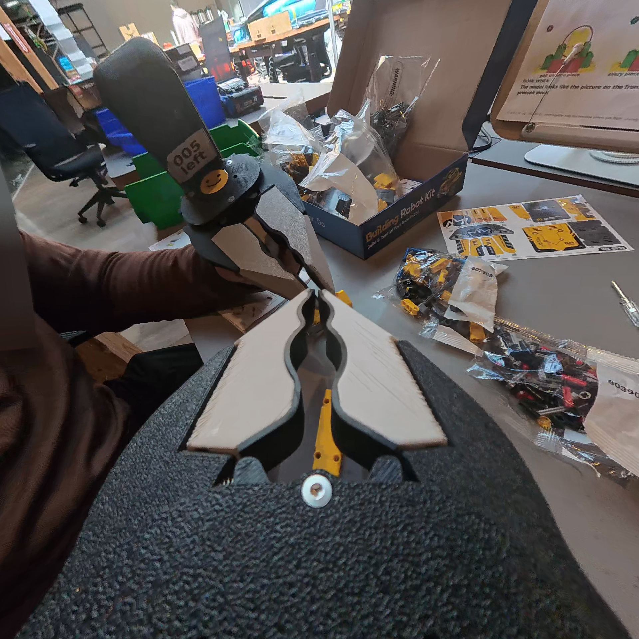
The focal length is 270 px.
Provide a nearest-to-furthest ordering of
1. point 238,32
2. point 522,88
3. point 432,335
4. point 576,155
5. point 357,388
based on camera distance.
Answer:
point 357,388
point 432,335
point 522,88
point 576,155
point 238,32

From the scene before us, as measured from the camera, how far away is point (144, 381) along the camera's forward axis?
0.452 m

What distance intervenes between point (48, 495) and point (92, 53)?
6237 mm

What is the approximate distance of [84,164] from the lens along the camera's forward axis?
2388 mm

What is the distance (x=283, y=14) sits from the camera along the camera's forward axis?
7.902 feet

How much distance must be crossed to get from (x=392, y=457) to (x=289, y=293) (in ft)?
0.422

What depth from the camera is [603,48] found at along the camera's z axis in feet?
1.084

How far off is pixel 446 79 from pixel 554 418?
1.629ft

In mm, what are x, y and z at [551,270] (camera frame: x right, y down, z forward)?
(269, -57, 311)

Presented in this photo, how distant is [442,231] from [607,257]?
183 millimetres

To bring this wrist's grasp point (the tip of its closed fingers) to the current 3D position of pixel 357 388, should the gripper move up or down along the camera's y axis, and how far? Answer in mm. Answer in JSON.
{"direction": "down", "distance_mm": 34}

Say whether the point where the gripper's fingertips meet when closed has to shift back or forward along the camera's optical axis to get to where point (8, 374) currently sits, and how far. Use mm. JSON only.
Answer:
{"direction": "forward", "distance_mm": 101}

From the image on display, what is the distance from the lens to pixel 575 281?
0.966 feet

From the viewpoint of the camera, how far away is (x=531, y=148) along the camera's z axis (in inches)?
19.54

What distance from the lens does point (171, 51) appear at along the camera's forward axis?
0.829 m

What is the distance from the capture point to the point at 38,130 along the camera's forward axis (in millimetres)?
2280

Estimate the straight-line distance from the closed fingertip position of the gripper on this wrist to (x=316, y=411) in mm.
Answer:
150

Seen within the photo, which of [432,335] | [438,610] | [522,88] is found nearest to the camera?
[438,610]

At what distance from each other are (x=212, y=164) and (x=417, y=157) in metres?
0.401

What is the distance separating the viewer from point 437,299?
0.307 meters

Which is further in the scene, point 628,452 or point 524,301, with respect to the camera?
point 524,301

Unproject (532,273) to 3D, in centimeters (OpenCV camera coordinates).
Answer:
(24.9, -5.4, 31.4)

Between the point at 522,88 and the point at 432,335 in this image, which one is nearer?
the point at 432,335

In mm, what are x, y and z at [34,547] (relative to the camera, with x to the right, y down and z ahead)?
(-239, 192, 225)

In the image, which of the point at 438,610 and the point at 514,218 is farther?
the point at 514,218

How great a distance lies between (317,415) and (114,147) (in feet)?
3.763

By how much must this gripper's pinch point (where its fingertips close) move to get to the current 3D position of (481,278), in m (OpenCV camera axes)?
(0.176, -0.031, 0.137)
